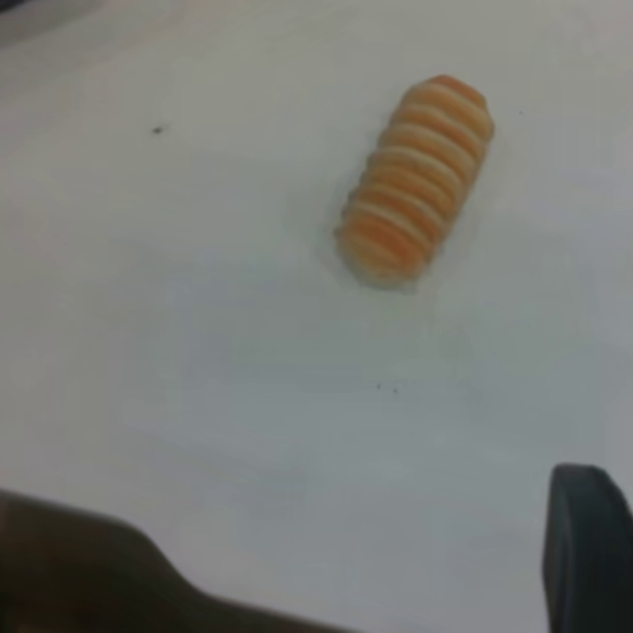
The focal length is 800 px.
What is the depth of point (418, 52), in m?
0.555
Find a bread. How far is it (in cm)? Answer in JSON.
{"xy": [416, 180], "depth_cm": 46.0}
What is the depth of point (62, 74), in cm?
53.4
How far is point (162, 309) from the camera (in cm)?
46.5
